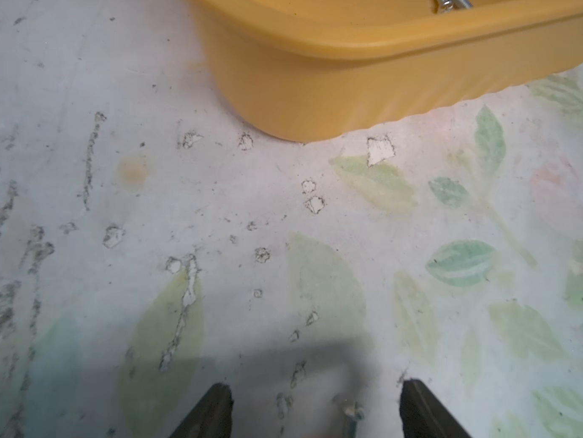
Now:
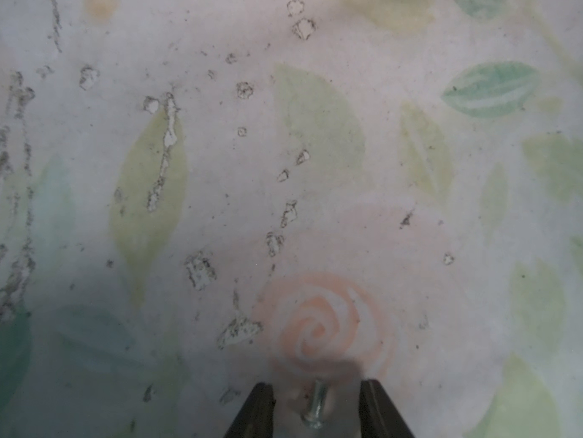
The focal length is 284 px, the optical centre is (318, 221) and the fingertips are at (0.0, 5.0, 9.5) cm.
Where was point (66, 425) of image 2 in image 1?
out of view
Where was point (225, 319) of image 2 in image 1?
out of view
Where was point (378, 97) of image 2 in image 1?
[376, 265]
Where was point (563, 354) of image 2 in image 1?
out of view
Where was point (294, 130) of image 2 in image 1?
[305, 293]
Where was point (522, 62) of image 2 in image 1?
[484, 242]
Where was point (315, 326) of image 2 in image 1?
out of view
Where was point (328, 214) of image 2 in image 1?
[334, 374]
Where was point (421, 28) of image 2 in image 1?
[407, 210]
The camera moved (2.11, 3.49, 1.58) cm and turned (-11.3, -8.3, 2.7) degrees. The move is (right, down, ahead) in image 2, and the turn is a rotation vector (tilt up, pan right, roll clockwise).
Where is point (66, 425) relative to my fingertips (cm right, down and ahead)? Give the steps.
Match in image 1: out of view, so can't triangulate
Estimated depth ≈ 9.3 cm
Right of the camera ≈ -8.3 cm
Down from the camera ≈ 6.3 cm
From the fingertips = (right, down, depth) - fingertips = (-8.3, 6.3, 9.3) - (0.0, 5.0, 9.5) = (-8.3, 1.3, -0.2) cm
If I closed now, would that point be between the fingertips? no
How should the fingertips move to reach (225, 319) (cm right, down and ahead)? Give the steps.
Match in image 1: out of view, so can't triangulate
Estimated depth ≈ 9.7 cm
Right of the camera ≈ -3.2 cm
Down from the camera ≈ 3.1 cm
From the fingertips = (right, down, depth) - fingertips = (-3.2, 3.1, 9.7) - (0.0, 5.0, 9.5) = (-3.2, -1.9, 0.2) cm
If I closed now, would that point be between the fingertips? maybe
